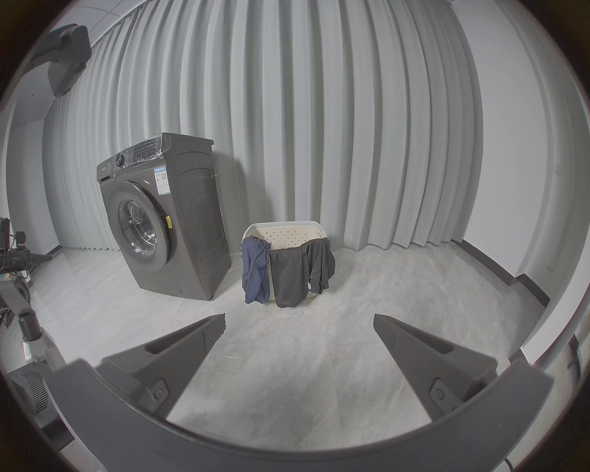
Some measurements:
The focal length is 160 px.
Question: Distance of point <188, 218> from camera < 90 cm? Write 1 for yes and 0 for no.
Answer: 1

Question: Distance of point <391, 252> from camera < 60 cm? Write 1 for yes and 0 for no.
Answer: 0

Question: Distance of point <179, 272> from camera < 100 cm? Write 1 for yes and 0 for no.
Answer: 1

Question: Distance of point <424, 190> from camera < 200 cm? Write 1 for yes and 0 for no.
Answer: 1

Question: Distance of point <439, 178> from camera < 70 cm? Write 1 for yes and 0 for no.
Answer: 0

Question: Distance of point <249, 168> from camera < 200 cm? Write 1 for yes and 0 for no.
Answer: 1

